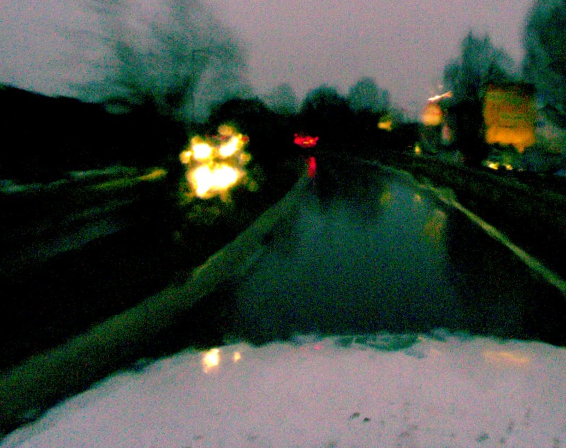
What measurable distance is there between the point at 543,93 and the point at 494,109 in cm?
146

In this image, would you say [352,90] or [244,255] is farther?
[352,90]

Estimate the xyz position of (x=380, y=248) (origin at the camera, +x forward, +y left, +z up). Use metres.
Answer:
(7.19, -1.33, -0.33)

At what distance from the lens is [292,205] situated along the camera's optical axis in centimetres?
1172

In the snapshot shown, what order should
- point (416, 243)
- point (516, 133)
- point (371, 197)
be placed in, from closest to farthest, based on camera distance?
point (516, 133) → point (416, 243) → point (371, 197)

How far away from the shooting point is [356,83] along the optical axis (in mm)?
47622

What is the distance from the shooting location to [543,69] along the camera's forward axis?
38.9ft

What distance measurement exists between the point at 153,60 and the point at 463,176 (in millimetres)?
9818

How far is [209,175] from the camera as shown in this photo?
8.06 meters

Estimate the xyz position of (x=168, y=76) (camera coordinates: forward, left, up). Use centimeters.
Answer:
(758, 158, 204)

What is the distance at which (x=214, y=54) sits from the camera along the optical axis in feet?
23.7

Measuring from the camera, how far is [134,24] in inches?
283

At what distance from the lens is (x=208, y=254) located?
6714 mm

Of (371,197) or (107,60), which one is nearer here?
(107,60)

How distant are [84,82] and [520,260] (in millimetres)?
6156

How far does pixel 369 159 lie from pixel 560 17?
66.3 feet

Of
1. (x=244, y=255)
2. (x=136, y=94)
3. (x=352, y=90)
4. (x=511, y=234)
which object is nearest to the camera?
(x=244, y=255)

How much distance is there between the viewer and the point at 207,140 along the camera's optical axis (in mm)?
7908

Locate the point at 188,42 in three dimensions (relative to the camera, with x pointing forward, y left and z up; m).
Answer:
(8.04, 1.41, 2.69)

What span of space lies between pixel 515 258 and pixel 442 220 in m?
15.6

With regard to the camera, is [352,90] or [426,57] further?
[352,90]

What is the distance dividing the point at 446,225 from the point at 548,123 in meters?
8.64

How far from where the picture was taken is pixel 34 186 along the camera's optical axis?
16414mm
